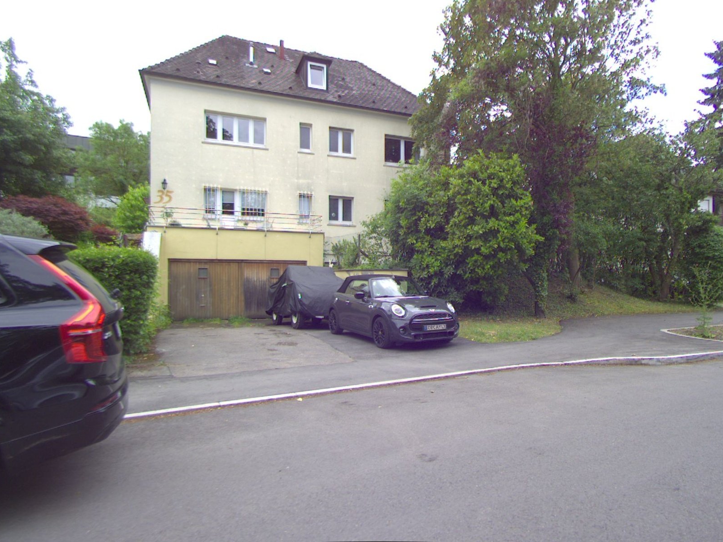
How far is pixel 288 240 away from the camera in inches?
660

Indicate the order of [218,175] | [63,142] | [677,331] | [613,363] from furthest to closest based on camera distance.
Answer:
[218,175]
[63,142]
[677,331]
[613,363]

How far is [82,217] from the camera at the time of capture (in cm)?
1424

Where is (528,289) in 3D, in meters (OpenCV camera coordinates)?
(5.94, 0.62, 15.61)

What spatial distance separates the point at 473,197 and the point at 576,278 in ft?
26.4

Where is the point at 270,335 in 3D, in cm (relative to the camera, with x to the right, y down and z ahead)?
(-201, 138, 997)

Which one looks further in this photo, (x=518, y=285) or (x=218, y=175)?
(x=218, y=175)

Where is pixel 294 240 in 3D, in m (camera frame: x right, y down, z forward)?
(-2.51, -1.08, 16.85)

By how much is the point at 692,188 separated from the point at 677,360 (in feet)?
50.5

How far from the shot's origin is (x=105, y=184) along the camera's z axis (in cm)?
4192

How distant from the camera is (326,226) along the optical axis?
19.6 metres

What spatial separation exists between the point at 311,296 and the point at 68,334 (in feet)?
30.3

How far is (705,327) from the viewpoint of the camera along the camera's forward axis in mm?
11174

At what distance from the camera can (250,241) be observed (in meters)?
16.3

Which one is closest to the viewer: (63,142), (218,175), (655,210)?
(63,142)

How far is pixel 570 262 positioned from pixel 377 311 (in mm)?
11304

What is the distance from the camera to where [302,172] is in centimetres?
1922

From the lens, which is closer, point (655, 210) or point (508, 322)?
point (508, 322)

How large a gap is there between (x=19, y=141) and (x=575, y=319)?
57.5ft

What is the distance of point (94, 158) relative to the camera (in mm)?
41032

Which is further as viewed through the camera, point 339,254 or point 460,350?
point 339,254

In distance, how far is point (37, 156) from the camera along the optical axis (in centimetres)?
1484

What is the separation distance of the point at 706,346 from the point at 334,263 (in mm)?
11780
